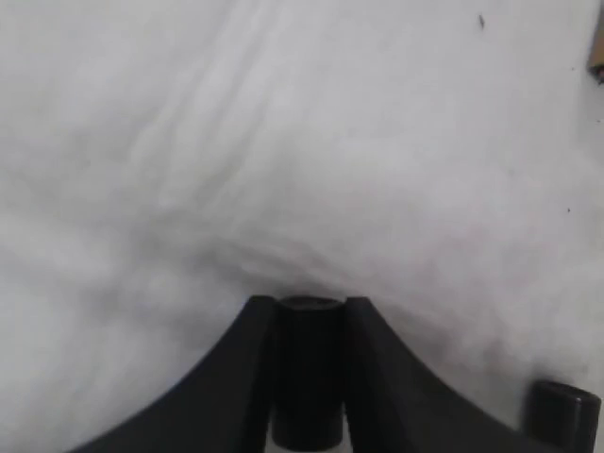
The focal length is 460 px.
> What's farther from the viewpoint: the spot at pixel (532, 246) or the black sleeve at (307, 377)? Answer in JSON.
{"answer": "spot at pixel (532, 246)"}
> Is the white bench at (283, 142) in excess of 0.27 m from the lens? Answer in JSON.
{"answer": false}
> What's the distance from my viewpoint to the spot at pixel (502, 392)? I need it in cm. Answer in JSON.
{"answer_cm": 14.1}
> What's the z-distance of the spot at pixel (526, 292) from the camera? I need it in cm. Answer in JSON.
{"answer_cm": 14.4}
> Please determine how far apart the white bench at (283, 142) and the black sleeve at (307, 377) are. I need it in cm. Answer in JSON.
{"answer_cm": 5.8}
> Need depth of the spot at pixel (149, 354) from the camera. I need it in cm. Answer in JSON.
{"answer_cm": 11.2}
